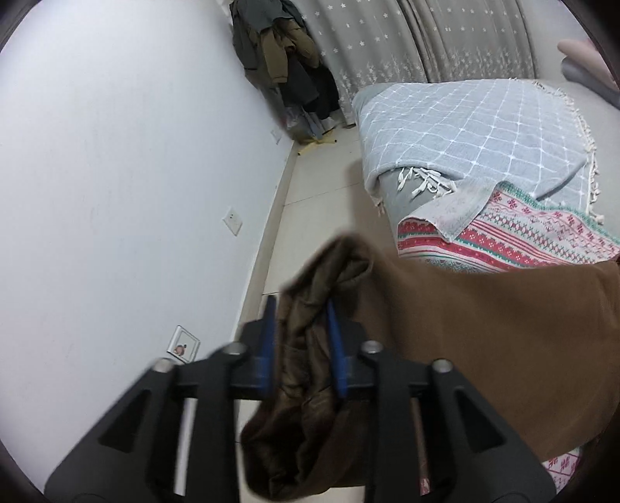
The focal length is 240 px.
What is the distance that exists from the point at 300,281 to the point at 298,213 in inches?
48.12

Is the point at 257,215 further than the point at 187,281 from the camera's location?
Yes

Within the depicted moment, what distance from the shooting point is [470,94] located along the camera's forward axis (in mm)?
577

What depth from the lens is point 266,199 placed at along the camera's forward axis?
1244mm

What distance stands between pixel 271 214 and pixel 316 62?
1060mm

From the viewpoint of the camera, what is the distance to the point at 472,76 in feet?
3.84

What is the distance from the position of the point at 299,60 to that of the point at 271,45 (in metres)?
0.23

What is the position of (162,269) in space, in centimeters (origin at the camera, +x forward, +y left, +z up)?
(61.0, 40.8, -6.6)

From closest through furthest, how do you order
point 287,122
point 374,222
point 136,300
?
point 136,300
point 374,222
point 287,122

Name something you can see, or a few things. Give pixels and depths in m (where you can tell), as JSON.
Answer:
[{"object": "pale floor tiles", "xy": [310, 185], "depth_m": 1.461}, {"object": "bed", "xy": [391, 197]}]

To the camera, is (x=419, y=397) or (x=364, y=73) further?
(x=364, y=73)

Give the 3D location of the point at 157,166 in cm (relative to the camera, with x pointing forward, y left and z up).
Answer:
(63.4, 46.6, 25.8)

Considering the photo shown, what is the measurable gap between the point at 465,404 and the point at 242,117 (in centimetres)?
137.7

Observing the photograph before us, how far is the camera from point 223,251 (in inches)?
34.43

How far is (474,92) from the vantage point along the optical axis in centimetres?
58.2

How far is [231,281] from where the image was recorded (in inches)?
34.85

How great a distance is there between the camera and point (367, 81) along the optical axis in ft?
4.59

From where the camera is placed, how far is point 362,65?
1311 mm
